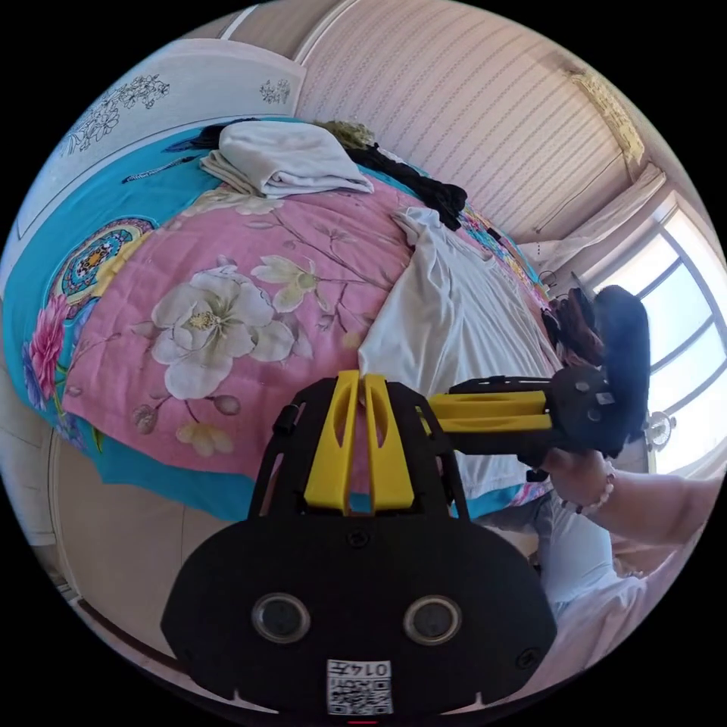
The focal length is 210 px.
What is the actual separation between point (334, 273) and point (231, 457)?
20.2 cm

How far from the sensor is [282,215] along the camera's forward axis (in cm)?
22.6

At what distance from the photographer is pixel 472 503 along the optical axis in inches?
9.73

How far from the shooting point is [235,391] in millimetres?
133

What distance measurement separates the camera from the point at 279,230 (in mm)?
210

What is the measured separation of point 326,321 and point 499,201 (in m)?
1.953

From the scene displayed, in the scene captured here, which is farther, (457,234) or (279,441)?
(457,234)

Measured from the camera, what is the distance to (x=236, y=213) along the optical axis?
19.2 centimetres

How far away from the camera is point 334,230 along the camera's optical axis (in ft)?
0.850

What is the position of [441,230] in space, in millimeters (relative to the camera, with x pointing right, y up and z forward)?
(196, 363, 462)

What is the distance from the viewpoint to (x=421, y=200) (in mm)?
577

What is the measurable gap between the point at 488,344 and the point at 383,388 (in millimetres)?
293

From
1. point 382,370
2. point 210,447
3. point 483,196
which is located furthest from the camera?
point 483,196

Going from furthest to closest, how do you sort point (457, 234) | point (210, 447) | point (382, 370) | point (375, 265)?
point (457, 234), point (375, 265), point (382, 370), point (210, 447)

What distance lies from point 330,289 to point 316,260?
1.75 inches

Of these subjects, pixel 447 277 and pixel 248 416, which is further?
pixel 447 277

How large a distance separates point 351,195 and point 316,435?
466mm

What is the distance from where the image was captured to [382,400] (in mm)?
99

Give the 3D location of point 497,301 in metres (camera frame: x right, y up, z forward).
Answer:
(0.335, 0.178, 0.467)

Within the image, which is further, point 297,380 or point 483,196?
point 483,196

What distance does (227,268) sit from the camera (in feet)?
0.521

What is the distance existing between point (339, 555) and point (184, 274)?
8.86 inches

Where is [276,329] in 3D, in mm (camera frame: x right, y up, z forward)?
(-72, 34, 162)
